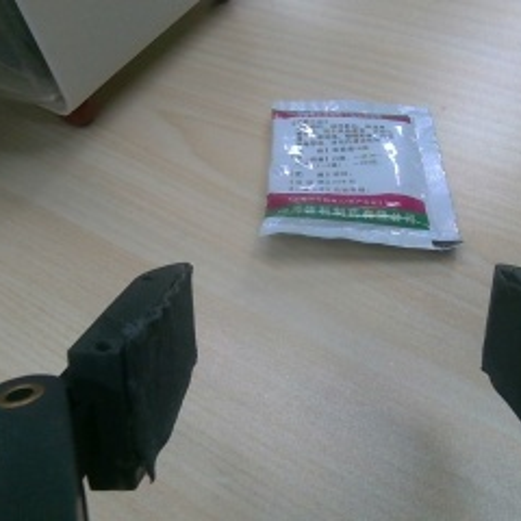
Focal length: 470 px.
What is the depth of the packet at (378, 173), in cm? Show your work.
Actual size ≈ 6.8 cm
Opposite edges: (271, 164), (446, 180)
Apparent size = √((446 − 271)² + (180 − 164)²) = 176 px
Distance = focal length × actual size ÷ apparent size = 470 × 6.8 ÷ 176 = 18.2 cm
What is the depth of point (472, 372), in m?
0.140
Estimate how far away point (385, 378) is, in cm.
14.0
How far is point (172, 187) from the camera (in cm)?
18.8
